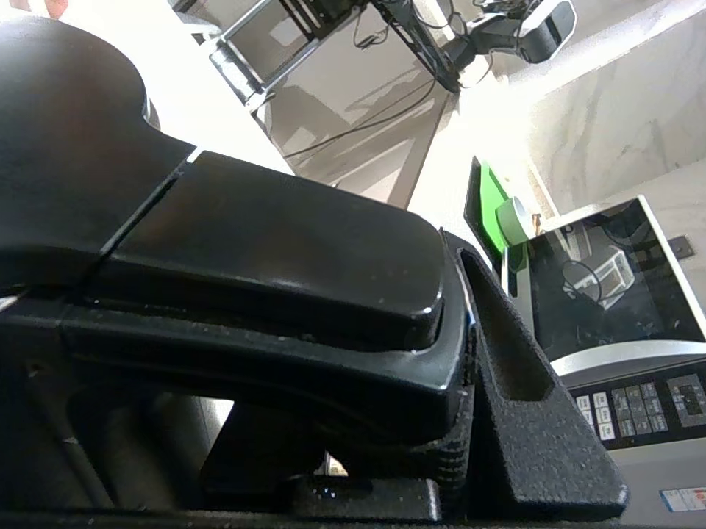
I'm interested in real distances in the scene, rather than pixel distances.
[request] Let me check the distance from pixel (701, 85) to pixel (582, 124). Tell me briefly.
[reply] Straight-line distance, pixel (701, 85) to pixel (582, 124): 29 centimeters.
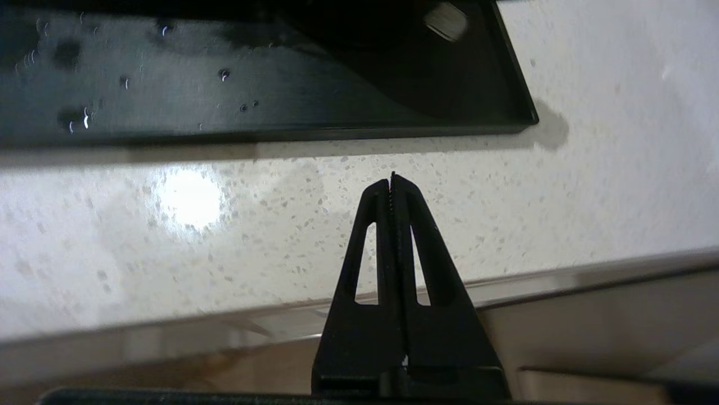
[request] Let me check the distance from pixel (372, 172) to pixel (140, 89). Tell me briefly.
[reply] Straight-line distance, pixel (372, 172) to pixel (140, 89): 14 centimeters.
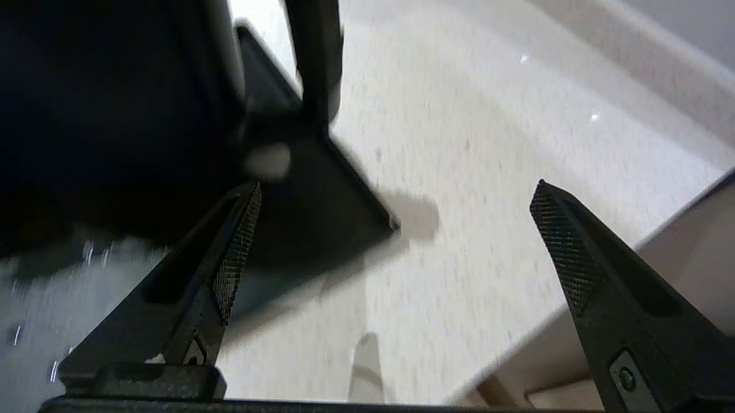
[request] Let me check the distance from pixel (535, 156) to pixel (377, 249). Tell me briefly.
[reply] Straight-line distance, pixel (535, 156) to pixel (377, 249): 17 centimeters.
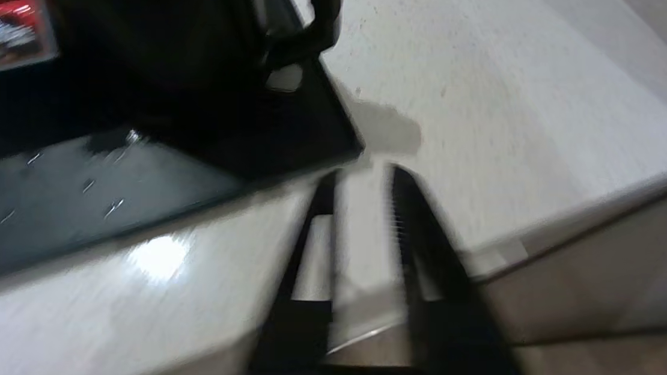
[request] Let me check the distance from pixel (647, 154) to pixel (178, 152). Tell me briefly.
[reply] Straight-line distance, pixel (647, 154) to pixel (178, 152): 39 centimeters.
